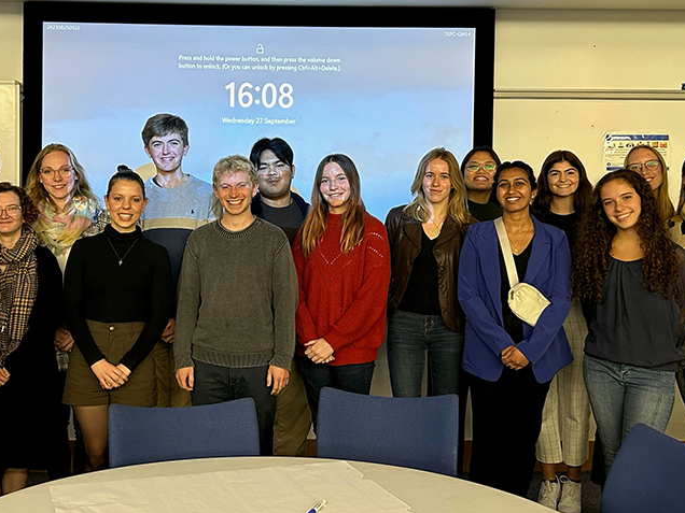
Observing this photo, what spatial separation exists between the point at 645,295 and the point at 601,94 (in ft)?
7.94

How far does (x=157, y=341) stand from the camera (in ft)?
10.8

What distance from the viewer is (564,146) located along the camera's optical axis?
5.40 metres

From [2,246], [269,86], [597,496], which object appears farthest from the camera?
[269,86]

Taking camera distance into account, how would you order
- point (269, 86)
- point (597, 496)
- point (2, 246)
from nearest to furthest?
point (2, 246) → point (597, 496) → point (269, 86)

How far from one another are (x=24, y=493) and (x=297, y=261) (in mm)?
1928

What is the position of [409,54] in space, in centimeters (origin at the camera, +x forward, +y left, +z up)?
(526, -45, 137)

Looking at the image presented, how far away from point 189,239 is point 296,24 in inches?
96.6

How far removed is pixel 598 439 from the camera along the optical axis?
3880 mm

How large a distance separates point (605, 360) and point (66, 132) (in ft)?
11.7

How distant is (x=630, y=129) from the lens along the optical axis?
17.7 feet

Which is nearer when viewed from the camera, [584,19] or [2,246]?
[2,246]

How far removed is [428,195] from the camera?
3.70 meters

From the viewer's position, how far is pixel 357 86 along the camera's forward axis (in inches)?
206

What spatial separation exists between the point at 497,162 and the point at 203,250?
1928 millimetres

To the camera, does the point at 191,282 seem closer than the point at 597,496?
Yes

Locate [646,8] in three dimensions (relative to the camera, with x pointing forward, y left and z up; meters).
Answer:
(5.30, -2.00, 1.65)

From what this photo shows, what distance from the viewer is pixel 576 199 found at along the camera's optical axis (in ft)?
13.0

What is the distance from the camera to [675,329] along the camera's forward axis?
3.37 metres

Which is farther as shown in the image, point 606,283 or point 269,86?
point 269,86

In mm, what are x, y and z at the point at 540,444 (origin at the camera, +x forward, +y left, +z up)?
(3901, -967, -931)

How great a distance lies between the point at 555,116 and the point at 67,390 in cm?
372

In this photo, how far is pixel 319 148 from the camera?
5.21 m
